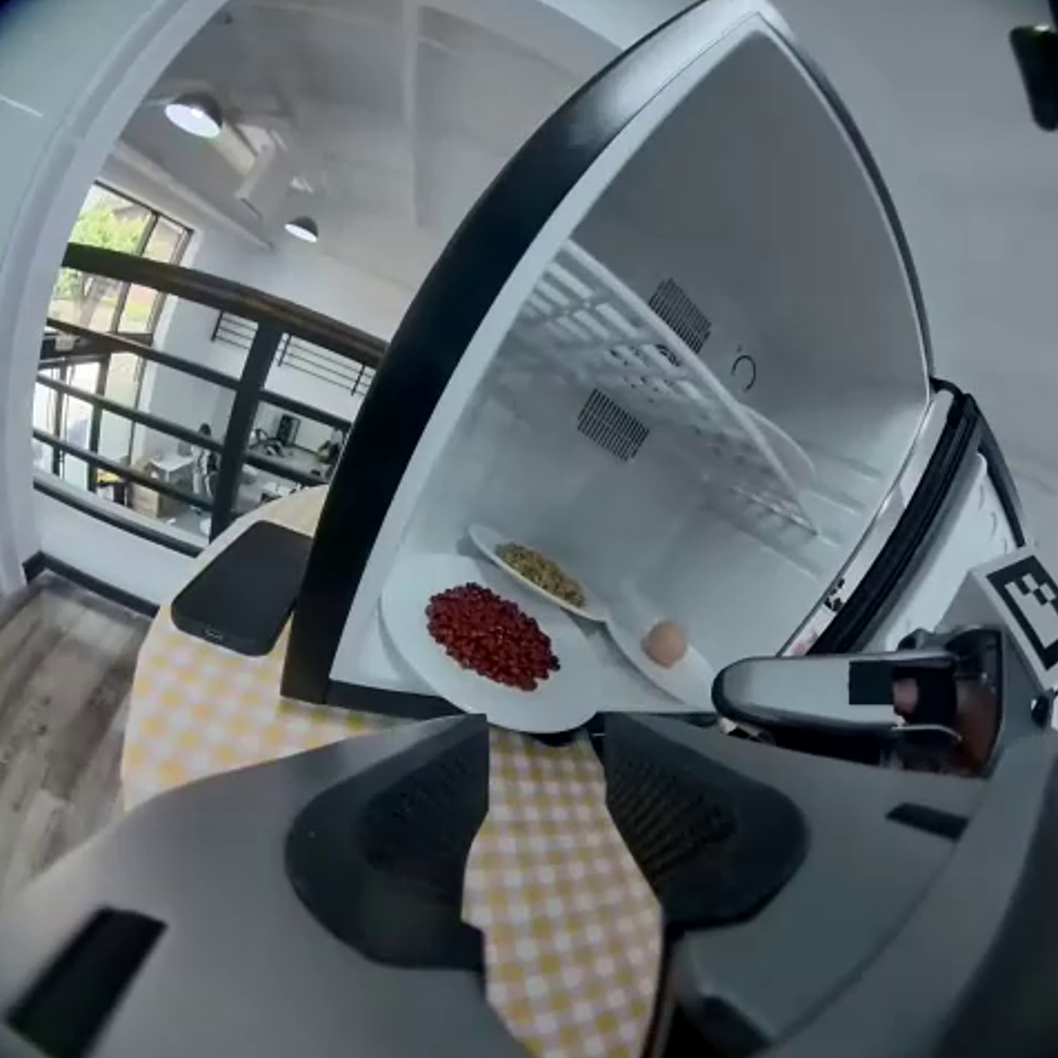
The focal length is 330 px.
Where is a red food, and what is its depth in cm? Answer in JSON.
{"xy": [476, 625], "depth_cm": 19.8}
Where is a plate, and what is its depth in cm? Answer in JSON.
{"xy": [432, 579], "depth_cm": 21.8}
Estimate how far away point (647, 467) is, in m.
0.391
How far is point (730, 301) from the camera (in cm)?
30.3
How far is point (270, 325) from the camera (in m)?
0.582
